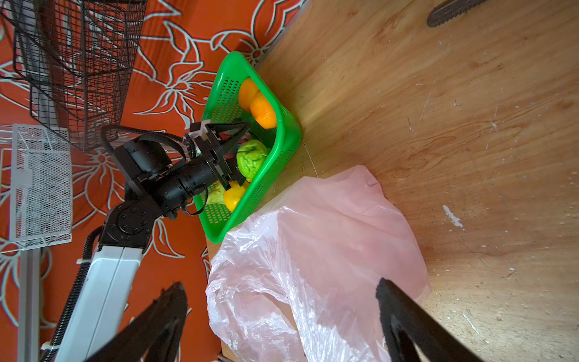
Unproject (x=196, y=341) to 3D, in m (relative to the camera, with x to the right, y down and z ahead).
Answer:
(-0.286, 0.518, 0.674)

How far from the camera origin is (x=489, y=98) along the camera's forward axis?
0.222m

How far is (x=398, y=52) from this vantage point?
0.286 meters

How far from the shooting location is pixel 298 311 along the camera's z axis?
0.557 feet

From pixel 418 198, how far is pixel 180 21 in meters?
0.520

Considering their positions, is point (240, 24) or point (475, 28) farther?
point (240, 24)

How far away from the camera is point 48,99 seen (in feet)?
1.464

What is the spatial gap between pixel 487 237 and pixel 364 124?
0.651ft

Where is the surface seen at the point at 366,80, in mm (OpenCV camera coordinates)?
(133, -140, 319)

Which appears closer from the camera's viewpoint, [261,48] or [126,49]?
[126,49]

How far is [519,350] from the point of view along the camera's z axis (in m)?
0.210

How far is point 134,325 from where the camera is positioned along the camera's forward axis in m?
0.068

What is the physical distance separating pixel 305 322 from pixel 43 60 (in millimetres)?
596

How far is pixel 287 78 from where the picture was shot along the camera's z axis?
1.449 ft

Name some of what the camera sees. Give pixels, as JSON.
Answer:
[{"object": "plastic bag", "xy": [329, 250]}]

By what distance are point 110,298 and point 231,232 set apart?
0.598 ft

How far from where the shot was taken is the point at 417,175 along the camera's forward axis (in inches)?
10.69

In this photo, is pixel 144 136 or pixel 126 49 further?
pixel 126 49
